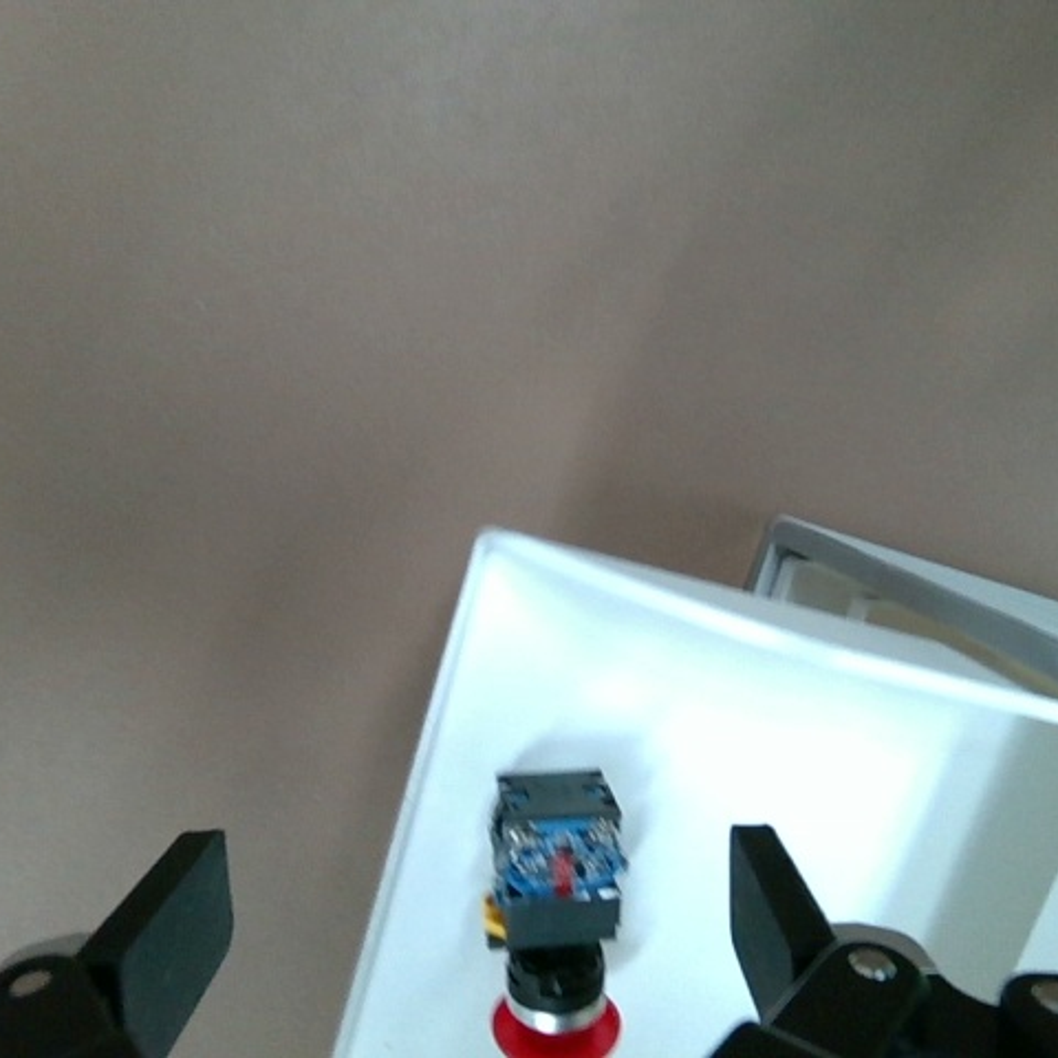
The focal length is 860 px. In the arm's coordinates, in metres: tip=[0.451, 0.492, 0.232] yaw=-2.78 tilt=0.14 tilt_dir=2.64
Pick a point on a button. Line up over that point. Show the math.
Button: pixel (556, 891)
Spot straight below the gripper: (466, 688)
Gap right in the image ≈ 0.022 m
Gap up in the image ≈ -0.052 m
Image right, in the arm's axes = (cos(yaw), sin(yaw)) = (cos(-2.78), sin(-2.78)) = (-0.935, -0.354)
Image up, in the arm's axes = (-sin(yaw), cos(yaw)) = (0.354, -0.935)
Move = gap right × image right + gap up × image up = 0.022 × (-0.935, -0.354) + (-0.052) × (0.354, -0.935) = (-0.039, 0.041) m
Target = tip + move = (0.451, 0.492) + (-0.039, 0.041) = (0.412, 0.533) m
Length of the move = √((-0.039)² + 0.041²) = 0.057 m
Lined up already (within 0.02 m)? 0.057 ≥ 0.02, so no
